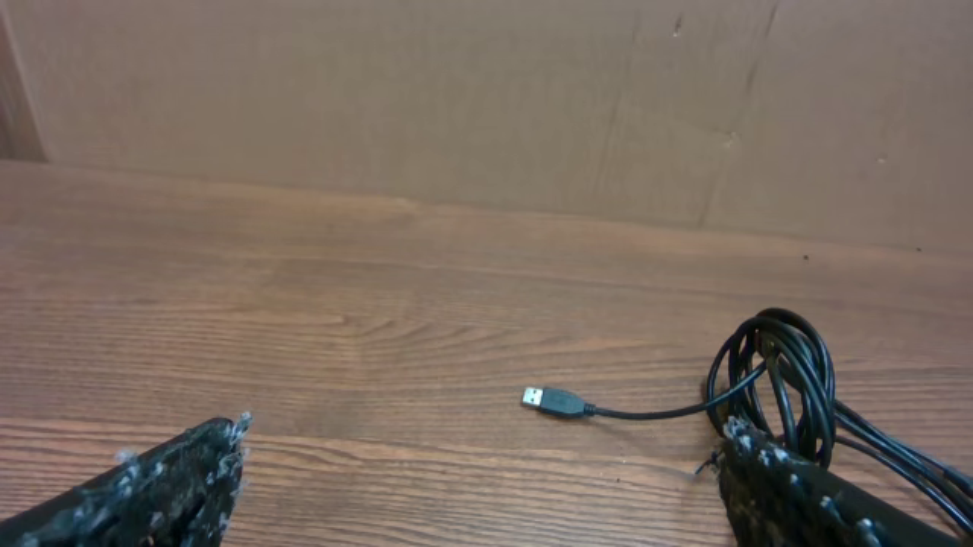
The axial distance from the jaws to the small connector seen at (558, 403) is 0.19 meters.
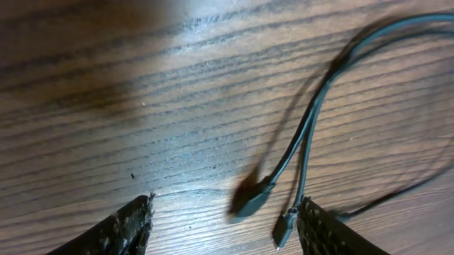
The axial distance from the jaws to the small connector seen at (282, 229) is 0.06 meters.
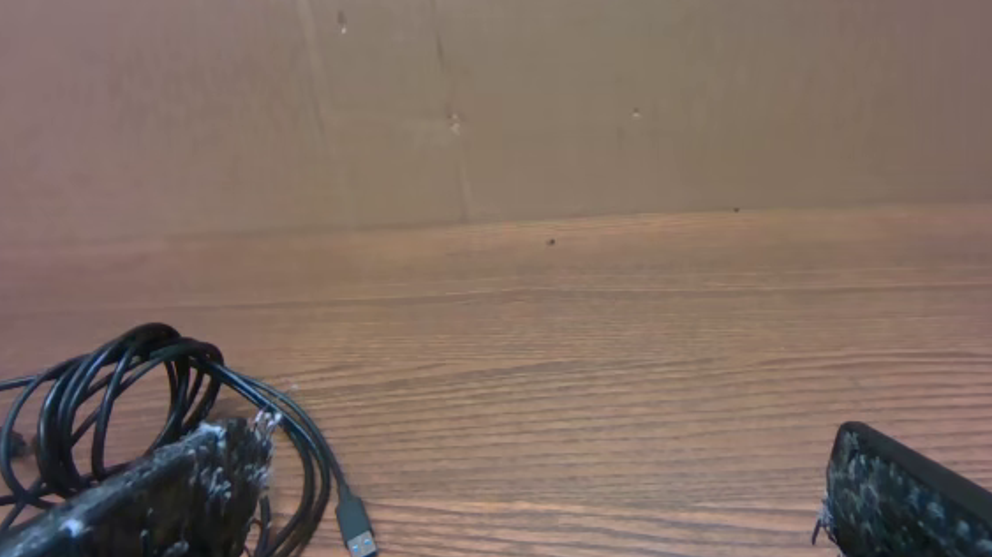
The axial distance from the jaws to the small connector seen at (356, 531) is 0.13 meters.
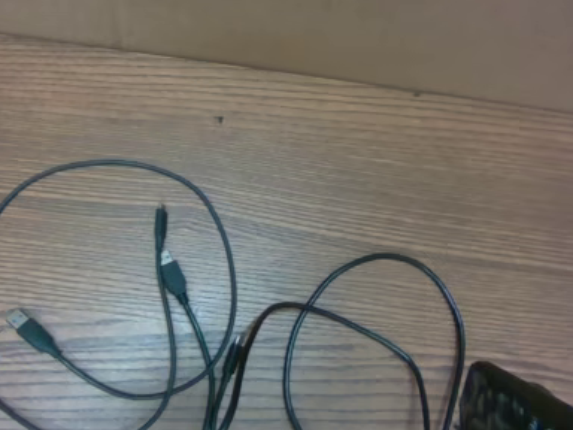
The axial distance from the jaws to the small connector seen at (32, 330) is 0.23 meters.
